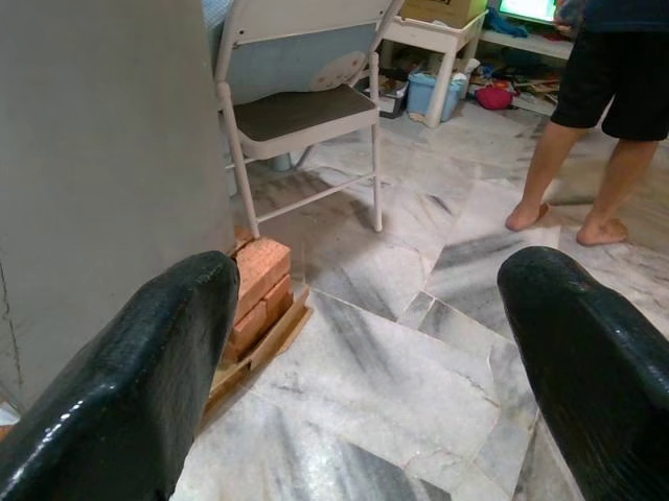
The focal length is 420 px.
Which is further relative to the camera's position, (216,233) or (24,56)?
(216,233)

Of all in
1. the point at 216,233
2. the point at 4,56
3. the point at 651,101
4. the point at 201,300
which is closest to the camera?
the point at 201,300

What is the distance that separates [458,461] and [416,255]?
54.6cm

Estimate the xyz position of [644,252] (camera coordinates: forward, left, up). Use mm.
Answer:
(1260, -922, -18)

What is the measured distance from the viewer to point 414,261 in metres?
1.163

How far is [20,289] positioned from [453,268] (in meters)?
0.961

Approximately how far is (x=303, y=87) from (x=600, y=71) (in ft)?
2.423

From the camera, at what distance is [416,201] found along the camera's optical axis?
1364mm

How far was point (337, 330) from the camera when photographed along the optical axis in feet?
3.207

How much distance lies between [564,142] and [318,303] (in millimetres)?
802

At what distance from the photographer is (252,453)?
2.530 ft

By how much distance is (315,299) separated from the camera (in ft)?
3.415

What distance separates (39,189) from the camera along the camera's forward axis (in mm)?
427

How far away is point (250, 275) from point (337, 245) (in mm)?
399

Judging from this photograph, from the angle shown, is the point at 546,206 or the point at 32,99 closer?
the point at 32,99

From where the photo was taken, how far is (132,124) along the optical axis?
1.673ft

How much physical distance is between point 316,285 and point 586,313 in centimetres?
100.9

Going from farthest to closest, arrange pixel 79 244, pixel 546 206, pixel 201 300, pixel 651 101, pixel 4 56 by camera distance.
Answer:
pixel 546 206 > pixel 651 101 > pixel 79 244 > pixel 4 56 > pixel 201 300

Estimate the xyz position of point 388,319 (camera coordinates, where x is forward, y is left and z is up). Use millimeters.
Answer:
(1010, -125, -177)

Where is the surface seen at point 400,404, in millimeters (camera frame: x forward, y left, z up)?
(859, -132, -323)

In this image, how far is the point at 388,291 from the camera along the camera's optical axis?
107.3 cm

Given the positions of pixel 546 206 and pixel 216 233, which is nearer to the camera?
pixel 216 233

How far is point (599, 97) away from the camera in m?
1.078
